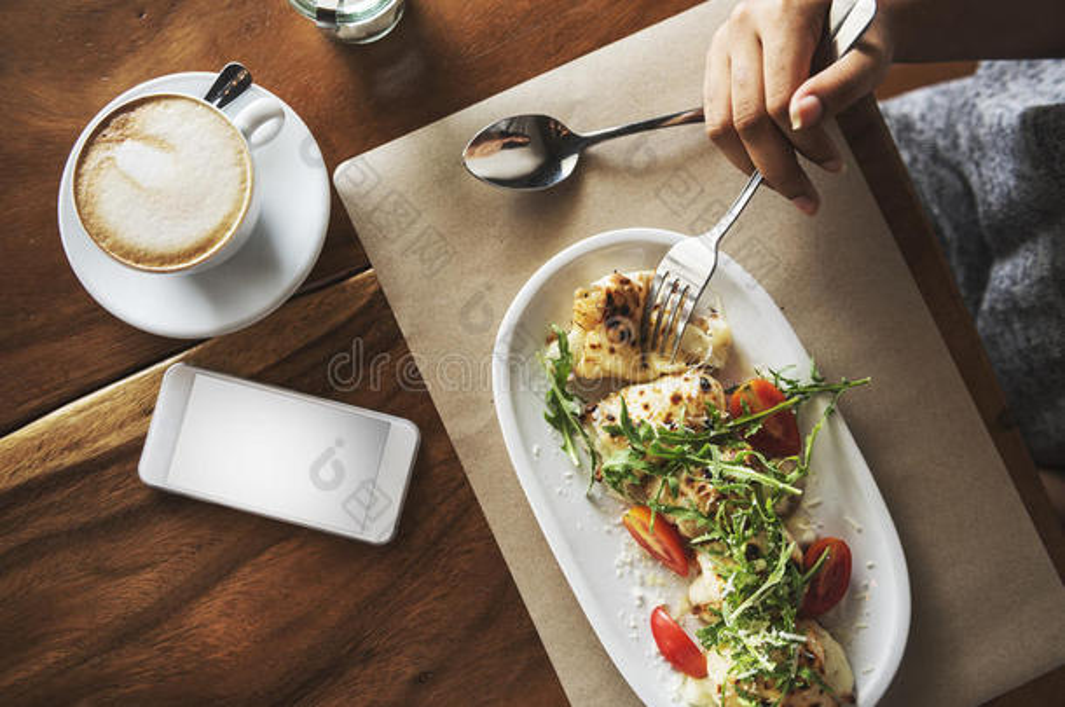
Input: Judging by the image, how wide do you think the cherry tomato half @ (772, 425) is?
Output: Measured across, the cherry tomato half @ (772, 425) comes to 29 mm.
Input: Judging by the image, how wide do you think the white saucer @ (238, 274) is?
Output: Measured across, the white saucer @ (238, 274) comes to 135 mm.
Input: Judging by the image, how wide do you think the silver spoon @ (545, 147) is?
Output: Measured across, the silver spoon @ (545, 147) comes to 39 mm.
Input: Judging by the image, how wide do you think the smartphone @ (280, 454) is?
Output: Measured across, the smartphone @ (280, 454) comes to 65 mm.
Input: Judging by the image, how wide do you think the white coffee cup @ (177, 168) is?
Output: Measured across, the white coffee cup @ (177, 168) comes to 90 mm.
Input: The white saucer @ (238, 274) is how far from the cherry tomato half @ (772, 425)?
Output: distance from the cherry tomato half @ (772, 425) to the white saucer @ (238, 274) is roughly 287 mm
